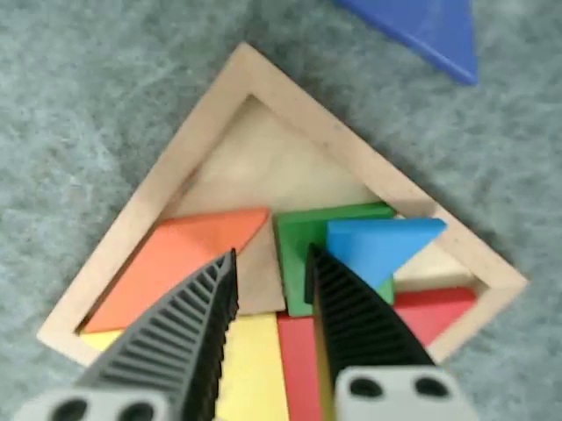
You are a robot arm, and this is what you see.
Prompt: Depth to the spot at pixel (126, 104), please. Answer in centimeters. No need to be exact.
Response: 11 centimeters, roughly.

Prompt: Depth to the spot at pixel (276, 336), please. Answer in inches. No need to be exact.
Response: Approximately 5 inches.

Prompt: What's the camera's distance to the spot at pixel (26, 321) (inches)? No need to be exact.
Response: The depth is 6 inches.

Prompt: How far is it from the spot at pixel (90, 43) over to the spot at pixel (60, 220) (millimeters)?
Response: It comes to 55 millimeters.

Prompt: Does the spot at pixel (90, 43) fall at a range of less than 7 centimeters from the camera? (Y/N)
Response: N.

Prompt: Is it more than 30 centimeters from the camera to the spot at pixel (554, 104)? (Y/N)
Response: N.

